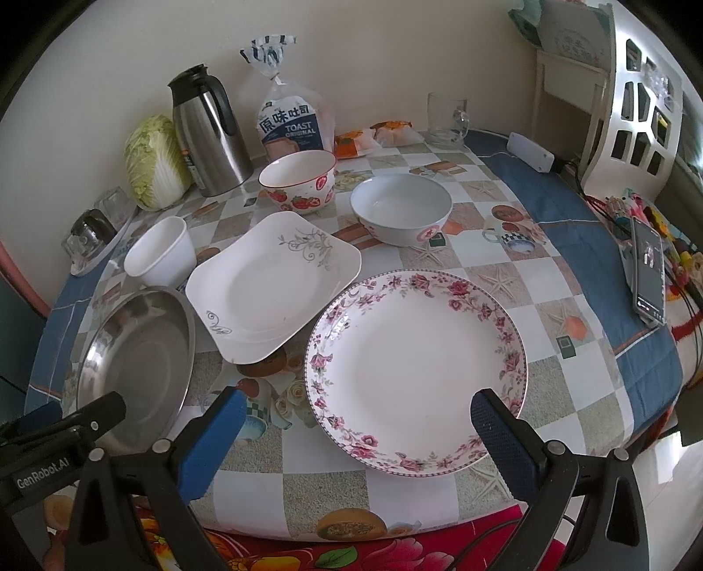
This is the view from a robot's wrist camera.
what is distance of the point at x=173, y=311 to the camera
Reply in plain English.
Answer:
About 0.27 m.
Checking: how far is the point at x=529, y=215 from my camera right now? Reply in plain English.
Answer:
It's roughly 0.32 m from the lens.
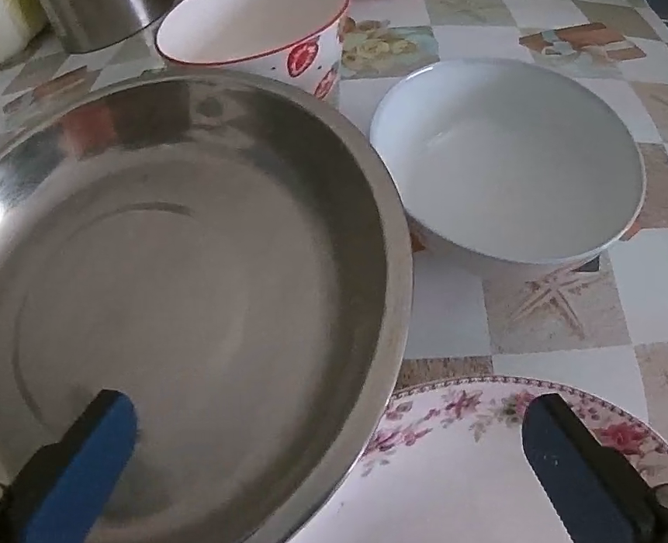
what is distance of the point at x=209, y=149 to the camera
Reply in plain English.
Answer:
About 0.22 m.
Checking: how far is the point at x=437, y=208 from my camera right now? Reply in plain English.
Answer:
It's roughly 0.20 m from the lens.
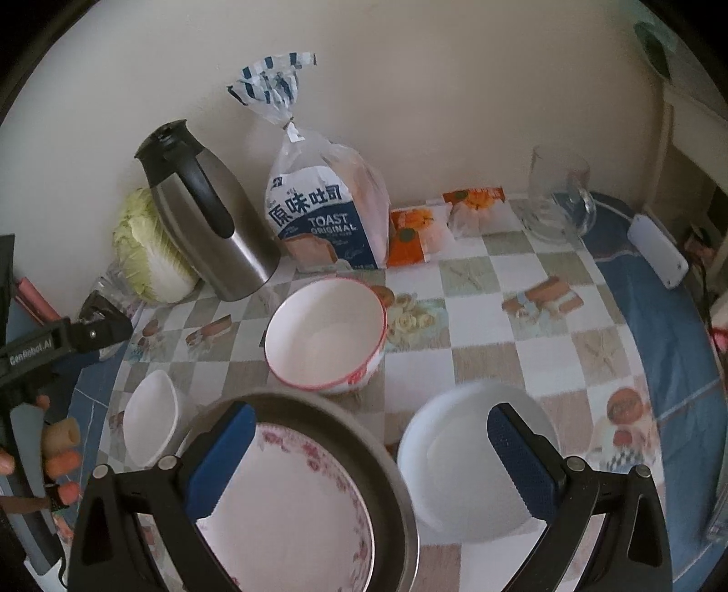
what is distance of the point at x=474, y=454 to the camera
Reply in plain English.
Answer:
About 0.19 m.
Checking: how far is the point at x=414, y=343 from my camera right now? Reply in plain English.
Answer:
It's roughly 0.28 m from the lens.
